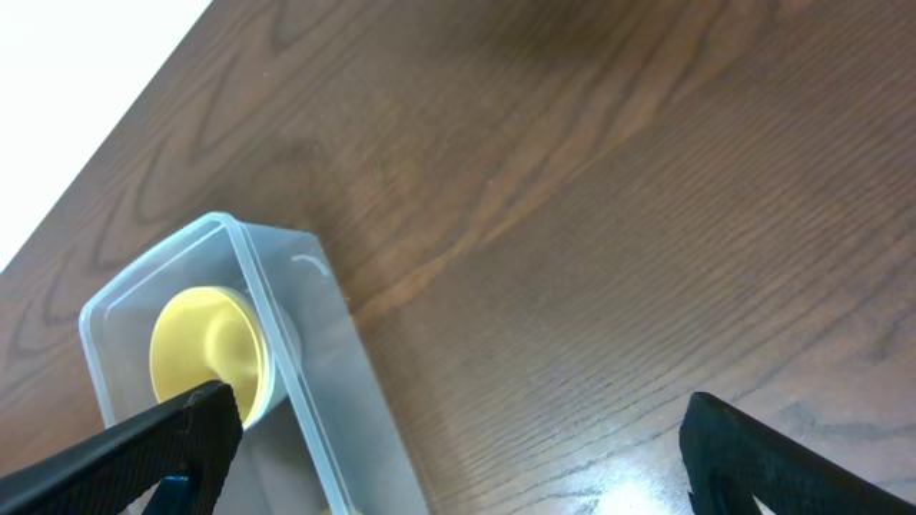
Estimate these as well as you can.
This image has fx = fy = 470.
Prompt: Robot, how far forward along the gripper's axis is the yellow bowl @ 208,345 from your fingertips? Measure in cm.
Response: Approx. 23.0 centimetres

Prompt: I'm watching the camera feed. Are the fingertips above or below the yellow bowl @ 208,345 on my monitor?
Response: Below

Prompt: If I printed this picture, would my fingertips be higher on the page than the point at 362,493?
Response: Yes

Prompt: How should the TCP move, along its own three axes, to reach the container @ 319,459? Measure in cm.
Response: Left 8.0 centimetres, then down 15.2 centimetres, then forward 12.6 centimetres

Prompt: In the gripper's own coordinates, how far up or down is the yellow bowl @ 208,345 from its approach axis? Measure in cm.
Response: Down 14.6 centimetres

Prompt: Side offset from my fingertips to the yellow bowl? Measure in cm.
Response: Left 19.6 centimetres

